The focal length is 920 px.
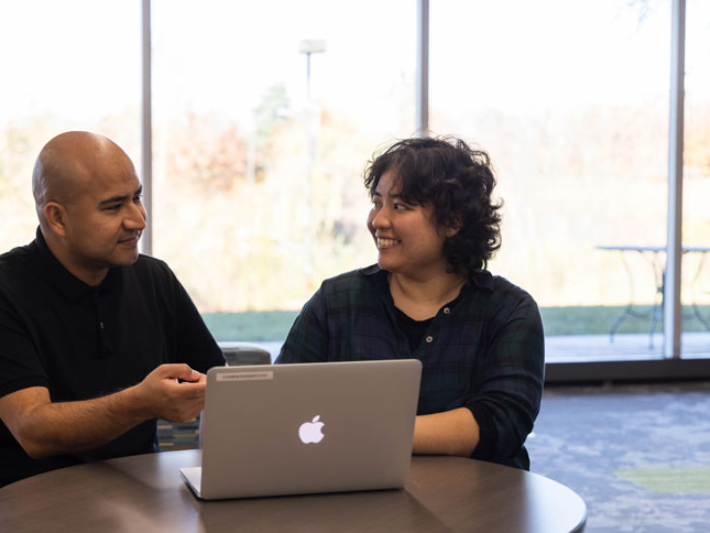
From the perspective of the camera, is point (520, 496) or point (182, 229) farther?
point (182, 229)

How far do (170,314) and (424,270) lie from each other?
637mm

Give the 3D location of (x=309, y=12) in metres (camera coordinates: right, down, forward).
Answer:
(-0.27, -1.49, 5.41)

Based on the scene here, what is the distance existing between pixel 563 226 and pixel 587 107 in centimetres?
79

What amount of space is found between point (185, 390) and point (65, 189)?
2.13ft

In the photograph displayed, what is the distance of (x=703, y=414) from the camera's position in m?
5.19

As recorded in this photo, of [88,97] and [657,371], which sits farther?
[657,371]

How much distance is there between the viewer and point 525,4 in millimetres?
5783

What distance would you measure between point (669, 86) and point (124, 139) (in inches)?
137

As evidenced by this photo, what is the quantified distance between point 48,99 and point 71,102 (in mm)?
117

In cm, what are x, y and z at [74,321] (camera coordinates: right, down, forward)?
(-63, 12, 205)

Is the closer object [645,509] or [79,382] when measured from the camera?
[79,382]

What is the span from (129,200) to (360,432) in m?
0.90

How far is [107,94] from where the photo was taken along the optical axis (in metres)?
5.14

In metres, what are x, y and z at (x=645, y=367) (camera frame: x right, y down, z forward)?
(1.90, 0.66, 6.01)

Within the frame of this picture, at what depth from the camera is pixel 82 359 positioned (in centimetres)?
204

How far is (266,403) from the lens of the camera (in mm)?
1460

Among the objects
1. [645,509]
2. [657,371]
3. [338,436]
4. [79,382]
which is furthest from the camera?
[657,371]

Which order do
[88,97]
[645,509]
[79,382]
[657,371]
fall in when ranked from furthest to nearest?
1. [657,371]
2. [88,97]
3. [645,509]
4. [79,382]

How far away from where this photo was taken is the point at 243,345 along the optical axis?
103 inches

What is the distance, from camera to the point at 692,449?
445cm

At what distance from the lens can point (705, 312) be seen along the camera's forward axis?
613 cm

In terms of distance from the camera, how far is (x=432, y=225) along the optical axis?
2.19 m
